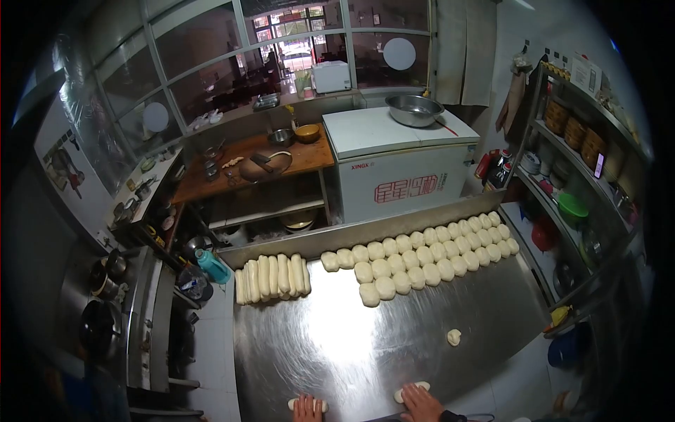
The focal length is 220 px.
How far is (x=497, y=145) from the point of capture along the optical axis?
187.2 cm

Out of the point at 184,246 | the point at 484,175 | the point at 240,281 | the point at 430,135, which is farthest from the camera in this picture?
the point at 484,175

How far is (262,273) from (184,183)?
130.9 cm

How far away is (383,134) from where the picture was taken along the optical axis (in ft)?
4.126

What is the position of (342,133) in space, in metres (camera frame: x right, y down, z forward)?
(0.073, -0.511, 1.265)

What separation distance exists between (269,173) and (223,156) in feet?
1.777

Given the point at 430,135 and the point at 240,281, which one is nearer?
the point at 240,281

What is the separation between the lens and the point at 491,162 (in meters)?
1.899

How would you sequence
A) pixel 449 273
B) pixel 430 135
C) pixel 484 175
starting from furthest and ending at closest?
1. pixel 484 175
2. pixel 430 135
3. pixel 449 273

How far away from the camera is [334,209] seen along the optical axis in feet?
6.284

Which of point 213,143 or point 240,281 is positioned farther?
point 213,143

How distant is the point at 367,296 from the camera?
0.629m

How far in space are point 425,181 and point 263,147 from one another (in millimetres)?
1189

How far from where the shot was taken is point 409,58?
1.330 metres

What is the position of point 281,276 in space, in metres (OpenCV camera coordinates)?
(-0.162, 0.197, 0.682)

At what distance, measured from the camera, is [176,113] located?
1310 millimetres

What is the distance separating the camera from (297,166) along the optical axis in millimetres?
1268

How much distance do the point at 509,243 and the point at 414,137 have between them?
85.7cm

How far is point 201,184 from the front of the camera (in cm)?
136.2

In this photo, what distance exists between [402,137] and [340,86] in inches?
25.85

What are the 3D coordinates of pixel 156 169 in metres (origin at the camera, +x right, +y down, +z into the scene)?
(-1.489, -0.400, 1.371)

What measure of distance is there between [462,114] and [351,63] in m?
1.430

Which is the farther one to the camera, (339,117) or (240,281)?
(339,117)
